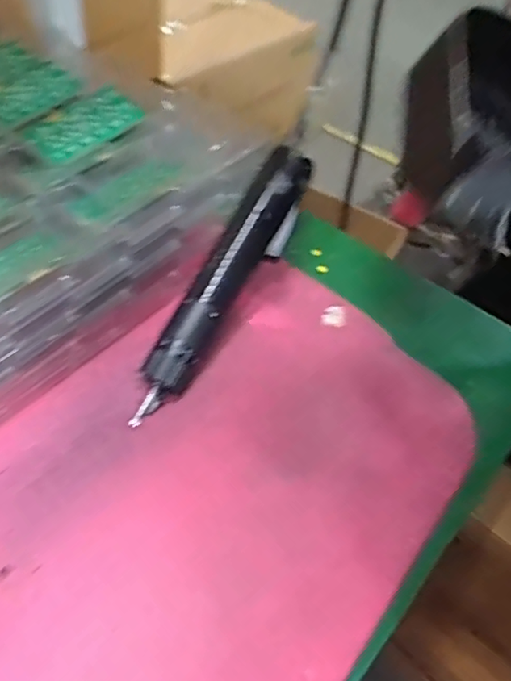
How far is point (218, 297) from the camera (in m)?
0.39
